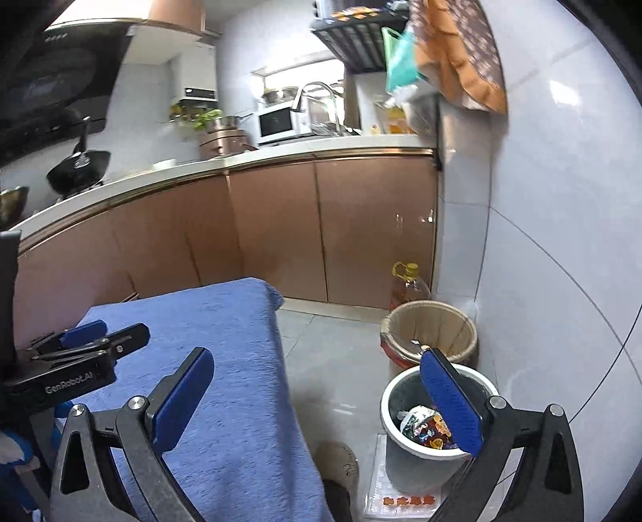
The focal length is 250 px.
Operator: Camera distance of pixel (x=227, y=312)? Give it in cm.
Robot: Approximately 45.8 cm.
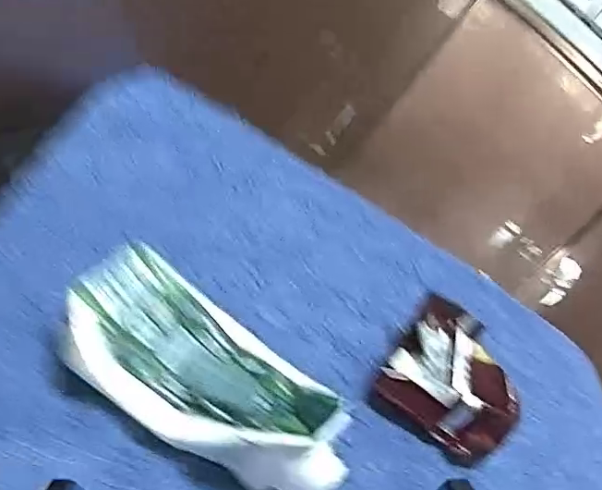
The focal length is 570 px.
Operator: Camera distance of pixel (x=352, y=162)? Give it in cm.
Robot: Approximately 119.6 cm.
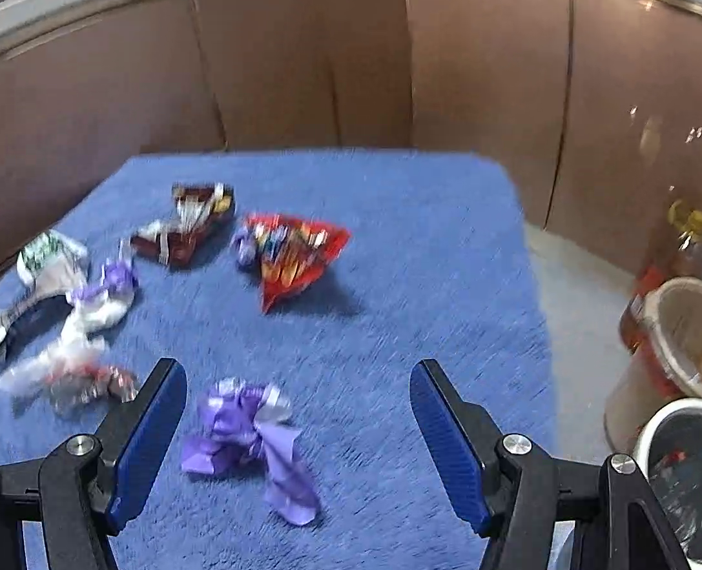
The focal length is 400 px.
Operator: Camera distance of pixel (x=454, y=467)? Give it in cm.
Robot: Approximately 8.2 cm.
